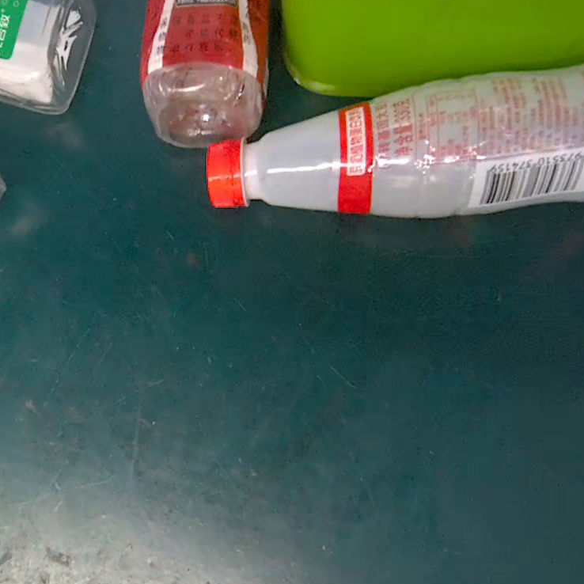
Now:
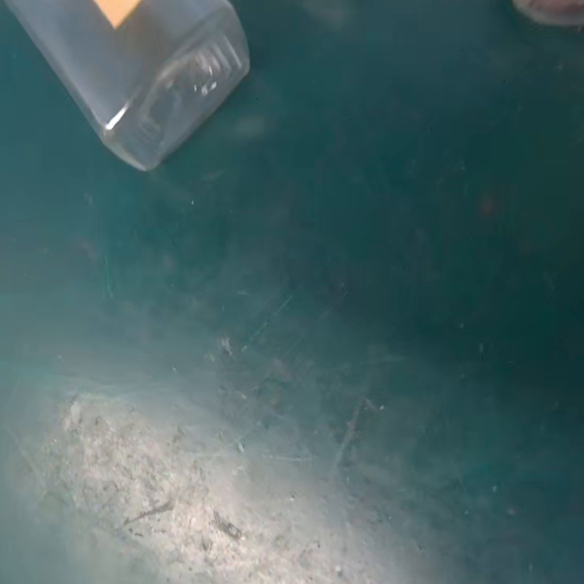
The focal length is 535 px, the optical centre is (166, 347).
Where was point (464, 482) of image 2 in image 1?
[220, 462]
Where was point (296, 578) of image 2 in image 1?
[120, 580]
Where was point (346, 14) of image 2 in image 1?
[74, 138]
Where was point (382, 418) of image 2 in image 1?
[155, 430]
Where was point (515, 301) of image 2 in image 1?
[222, 322]
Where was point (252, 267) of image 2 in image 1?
[38, 339]
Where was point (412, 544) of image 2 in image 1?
[196, 521]
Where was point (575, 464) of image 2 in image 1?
[285, 427]
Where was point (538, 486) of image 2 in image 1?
[266, 449]
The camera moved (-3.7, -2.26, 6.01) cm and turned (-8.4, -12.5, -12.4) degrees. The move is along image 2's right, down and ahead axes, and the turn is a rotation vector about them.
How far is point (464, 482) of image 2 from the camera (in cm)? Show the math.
In image 1: (220, 462)
Lens distortion: small, but non-square pixels can throw off triangulation
Depth ~ 20.6 cm
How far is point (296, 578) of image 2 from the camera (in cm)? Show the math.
In image 1: (120, 580)
Lens distortion: small, but non-square pixels can throw off triangulation
Depth ~ 22.9 cm
